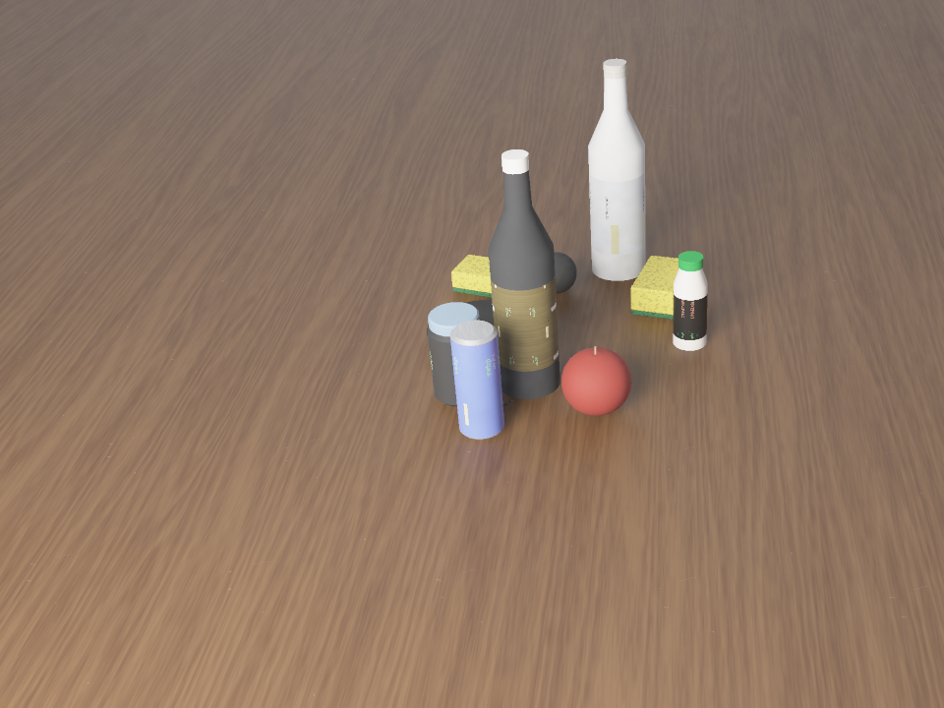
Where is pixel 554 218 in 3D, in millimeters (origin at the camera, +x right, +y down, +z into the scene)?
(127, -209, 1947)

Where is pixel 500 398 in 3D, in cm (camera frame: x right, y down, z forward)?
(3.2, 5.1, 144.3)

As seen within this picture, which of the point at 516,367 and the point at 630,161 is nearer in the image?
the point at 516,367

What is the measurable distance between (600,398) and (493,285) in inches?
7.12

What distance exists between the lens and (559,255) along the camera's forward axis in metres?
1.72

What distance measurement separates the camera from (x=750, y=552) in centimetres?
125.9

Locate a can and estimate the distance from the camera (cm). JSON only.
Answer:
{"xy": [477, 379], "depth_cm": 141.1}

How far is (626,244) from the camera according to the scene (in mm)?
1732

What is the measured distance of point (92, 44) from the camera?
9.627ft

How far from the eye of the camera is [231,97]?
8.341 feet

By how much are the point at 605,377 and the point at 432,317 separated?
215 mm

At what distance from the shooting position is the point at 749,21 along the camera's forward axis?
8.881 feet

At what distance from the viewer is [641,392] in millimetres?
1517

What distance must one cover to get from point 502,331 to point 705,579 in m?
0.41

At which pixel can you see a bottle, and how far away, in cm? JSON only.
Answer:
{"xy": [617, 184], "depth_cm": 168.5}

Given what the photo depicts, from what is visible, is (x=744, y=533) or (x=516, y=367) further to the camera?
(x=516, y=367)

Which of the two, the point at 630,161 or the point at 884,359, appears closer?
the point at 884,359

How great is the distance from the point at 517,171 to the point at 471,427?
29.5 cm

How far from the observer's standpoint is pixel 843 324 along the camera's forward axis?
63.56 inches
